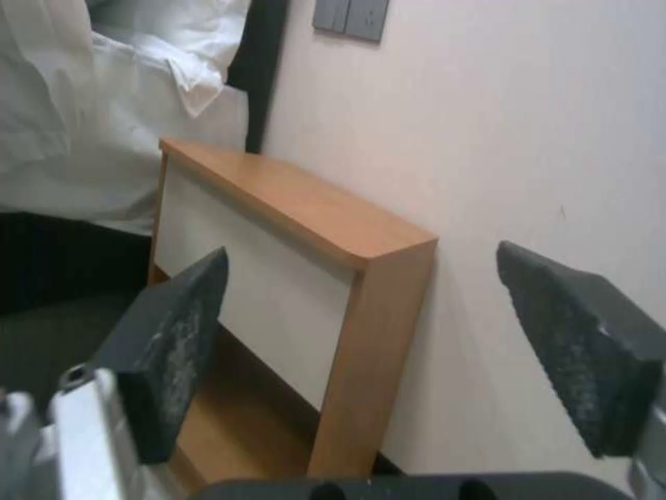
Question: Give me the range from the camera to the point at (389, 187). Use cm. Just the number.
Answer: 71.5

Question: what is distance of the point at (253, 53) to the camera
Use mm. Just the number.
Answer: 783

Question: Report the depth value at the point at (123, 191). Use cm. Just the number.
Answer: 58.1

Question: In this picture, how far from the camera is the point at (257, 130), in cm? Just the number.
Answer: 85.6

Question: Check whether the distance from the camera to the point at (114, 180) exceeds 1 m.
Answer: No.

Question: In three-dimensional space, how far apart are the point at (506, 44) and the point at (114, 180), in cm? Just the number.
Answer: 69.6

